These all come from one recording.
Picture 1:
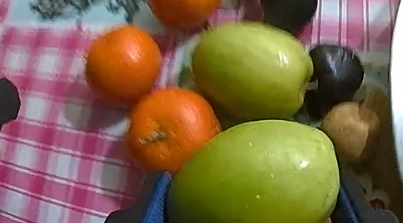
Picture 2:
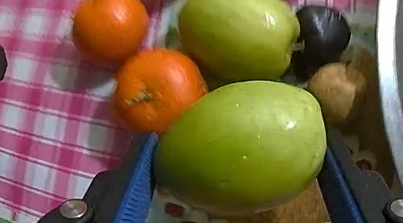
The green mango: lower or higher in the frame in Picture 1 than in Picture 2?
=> Lower
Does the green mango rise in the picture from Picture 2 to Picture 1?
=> No
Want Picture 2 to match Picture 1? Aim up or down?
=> Up
